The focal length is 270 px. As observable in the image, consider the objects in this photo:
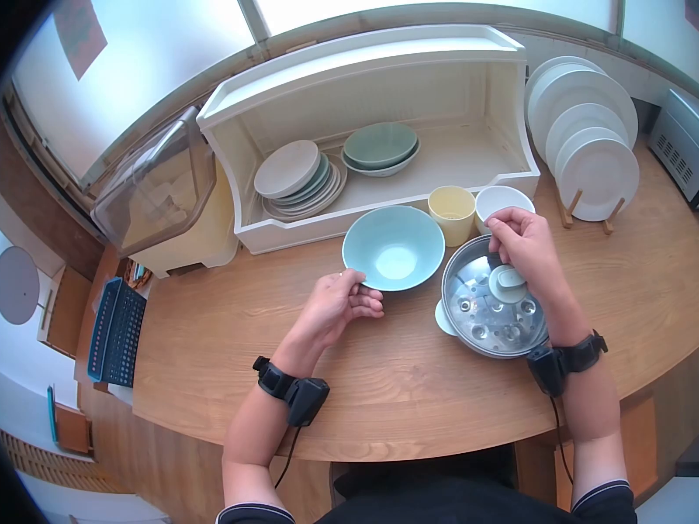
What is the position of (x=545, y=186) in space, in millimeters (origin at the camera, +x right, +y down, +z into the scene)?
(384, -157, 420)

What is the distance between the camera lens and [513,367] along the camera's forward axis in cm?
30.5

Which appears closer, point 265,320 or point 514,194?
point 514,194

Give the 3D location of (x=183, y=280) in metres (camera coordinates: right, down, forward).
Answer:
(-0.405, 0.041, 0.567)

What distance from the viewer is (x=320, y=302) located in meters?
0.331

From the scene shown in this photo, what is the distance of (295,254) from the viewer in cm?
50.9

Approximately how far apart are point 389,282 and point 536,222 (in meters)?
0.224

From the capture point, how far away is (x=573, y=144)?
31.0 centimetres

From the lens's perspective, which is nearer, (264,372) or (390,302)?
(264,372)

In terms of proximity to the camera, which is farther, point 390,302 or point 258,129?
point 258,129

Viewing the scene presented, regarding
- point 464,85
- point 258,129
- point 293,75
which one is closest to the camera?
point 293,75

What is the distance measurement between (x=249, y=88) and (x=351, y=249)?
1.149 feet

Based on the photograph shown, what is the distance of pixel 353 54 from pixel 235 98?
0.215 meters

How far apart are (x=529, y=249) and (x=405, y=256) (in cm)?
19.5

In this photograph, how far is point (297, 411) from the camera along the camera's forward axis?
11.38 inches

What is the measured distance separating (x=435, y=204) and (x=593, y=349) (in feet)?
1.208

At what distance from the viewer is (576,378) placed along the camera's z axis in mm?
209

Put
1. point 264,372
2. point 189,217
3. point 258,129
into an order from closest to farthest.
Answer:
point 264,372 < point 189,217 < point 258,129

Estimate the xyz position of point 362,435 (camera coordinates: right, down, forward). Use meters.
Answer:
(0.012, 0.238, 0.316)

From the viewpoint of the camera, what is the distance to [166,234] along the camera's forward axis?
16.89 inches

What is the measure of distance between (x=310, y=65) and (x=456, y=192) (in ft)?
1.180

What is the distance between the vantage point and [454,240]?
40.4 centimetres

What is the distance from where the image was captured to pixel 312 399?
11.31 inches
